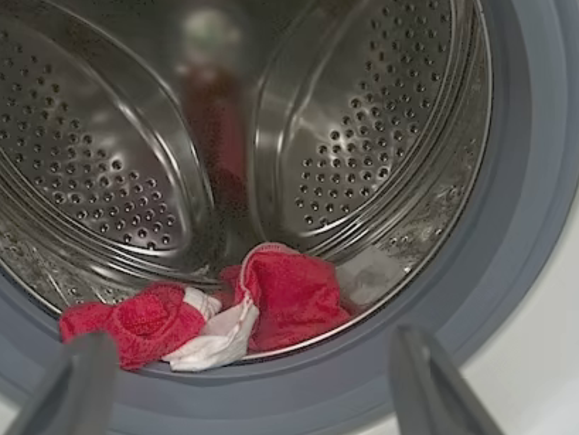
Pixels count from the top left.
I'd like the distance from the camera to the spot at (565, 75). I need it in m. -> 0.320m
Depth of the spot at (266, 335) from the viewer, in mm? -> 464mm
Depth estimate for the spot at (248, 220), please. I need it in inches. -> 28.0in
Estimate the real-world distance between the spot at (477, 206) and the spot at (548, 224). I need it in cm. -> 3.9cm
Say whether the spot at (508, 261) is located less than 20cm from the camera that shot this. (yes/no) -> no
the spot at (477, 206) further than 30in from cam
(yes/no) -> no
